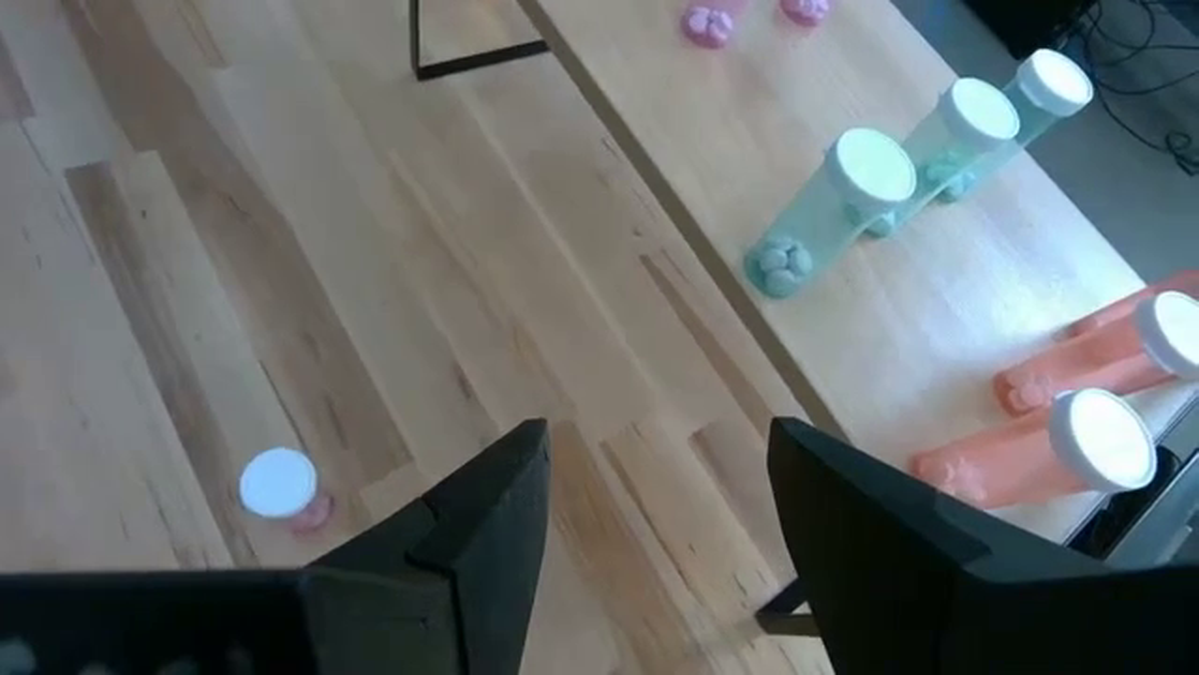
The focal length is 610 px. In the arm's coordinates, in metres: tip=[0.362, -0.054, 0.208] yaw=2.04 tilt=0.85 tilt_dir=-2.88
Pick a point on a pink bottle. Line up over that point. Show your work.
Pink bottle: at (1076, 449)
Going straight down, the gripper lands at: (534, 570)
Error right in the picture ≈ 0.111 m
Error up in the picture ≈ 0.010 m
Picture right, in the arm's axes = (cos(yaw), sin(yaw)) = (cos(2.04), sin(2.04)) = (-0.452, 0.892)
Picture up, in the arm's axes = (-sin(yaw), cos(yaw)) = (-0.892, -0.452)
Move = error right · picture right + error up · picture up = 0.111 · (-0.452, 0.892) + 0.010 · (-0.892, -0.452) = (-0.059, 0.094) m
New position = tip + move = (0.362, -0.054) + (-0.059, 0.094) = (0.303, 0.040) m
Length of the move = √((-0.059)² + 0.094²) = 0.111 m
Lined up before the move (within 0.02 m)? 0.111 ≥ 0.02, so no
